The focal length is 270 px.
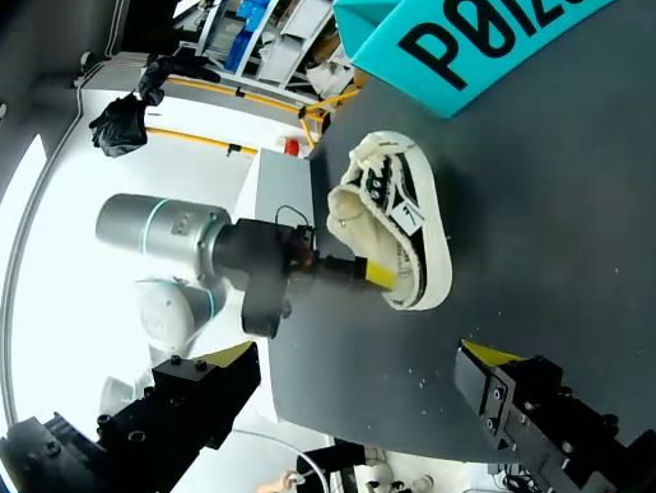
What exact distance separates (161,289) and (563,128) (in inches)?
18.73

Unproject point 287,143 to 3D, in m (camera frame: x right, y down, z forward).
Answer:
(-0.381, -0.922, 2.285)

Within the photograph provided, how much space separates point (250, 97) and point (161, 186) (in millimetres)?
963

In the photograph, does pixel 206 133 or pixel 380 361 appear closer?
pixel 380 361

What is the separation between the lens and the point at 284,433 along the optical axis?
4.906ft

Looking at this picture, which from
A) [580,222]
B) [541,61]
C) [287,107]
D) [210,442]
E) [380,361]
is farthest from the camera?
[287,107]

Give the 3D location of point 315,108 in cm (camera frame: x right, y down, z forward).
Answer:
(-13.6, -118.7, 212.1)

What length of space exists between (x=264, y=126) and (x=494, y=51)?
2.303 metres

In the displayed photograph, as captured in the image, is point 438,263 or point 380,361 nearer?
point 438,263

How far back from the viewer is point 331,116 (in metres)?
2.229

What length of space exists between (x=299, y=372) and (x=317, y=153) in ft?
1.777

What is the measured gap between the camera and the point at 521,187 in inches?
8.12

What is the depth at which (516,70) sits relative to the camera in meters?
0.204

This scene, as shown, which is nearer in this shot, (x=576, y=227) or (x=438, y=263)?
(x=576, y=227)

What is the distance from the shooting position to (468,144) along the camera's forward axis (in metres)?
0.270

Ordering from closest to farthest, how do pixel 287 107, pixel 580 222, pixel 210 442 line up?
pixel 210 442
pixel 580 222
pixel 287 107

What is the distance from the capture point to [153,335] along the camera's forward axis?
0.282 meters

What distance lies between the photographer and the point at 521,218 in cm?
20.5

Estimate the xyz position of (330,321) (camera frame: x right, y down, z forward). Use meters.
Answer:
(0.003, 0.139, 0.489)

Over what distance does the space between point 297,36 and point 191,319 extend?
6.934 ft

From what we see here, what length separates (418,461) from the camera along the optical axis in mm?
984

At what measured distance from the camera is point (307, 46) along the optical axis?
1.704 m

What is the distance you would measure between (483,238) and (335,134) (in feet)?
1.498
